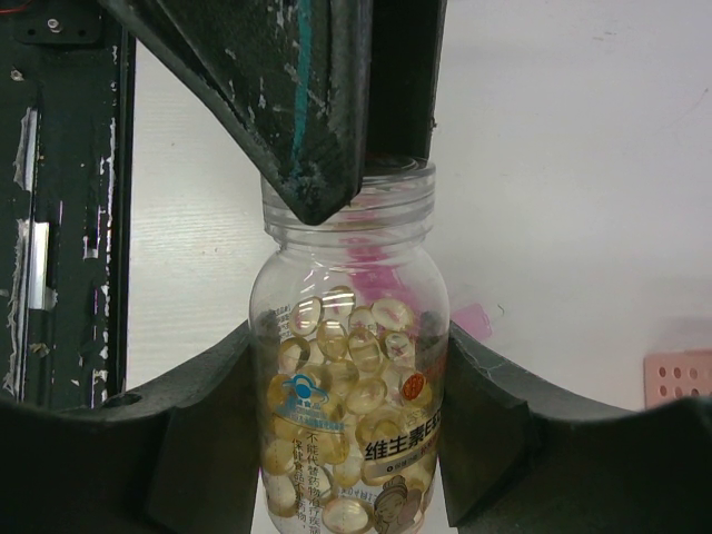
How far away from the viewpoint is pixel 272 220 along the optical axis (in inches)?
3.76

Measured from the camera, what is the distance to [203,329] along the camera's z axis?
1.128ft

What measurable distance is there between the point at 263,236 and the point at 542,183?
256 mm

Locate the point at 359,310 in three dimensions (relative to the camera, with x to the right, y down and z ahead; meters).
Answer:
(0.001, 0.009, 0.089)

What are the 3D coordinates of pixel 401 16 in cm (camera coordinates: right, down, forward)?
(1.0, -5.6, 9.6)

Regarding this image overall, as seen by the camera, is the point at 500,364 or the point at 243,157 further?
the point at 243,157

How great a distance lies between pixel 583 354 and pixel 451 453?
313mm

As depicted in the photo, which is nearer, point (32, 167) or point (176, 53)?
point (176, 53)

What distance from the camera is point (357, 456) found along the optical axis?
9.7 centimetres

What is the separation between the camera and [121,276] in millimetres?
345

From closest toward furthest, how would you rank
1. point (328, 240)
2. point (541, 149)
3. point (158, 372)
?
point (328, 240), point (158, 372), point (541, 149)

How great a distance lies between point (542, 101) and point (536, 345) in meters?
0.231

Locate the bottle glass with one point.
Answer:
[373, 261]

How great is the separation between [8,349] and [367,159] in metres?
0.355

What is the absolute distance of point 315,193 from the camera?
7.5cm

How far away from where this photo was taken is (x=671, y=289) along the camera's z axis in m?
0.391

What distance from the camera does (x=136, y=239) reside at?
0.352 metres

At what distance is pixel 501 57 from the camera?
41.8cm
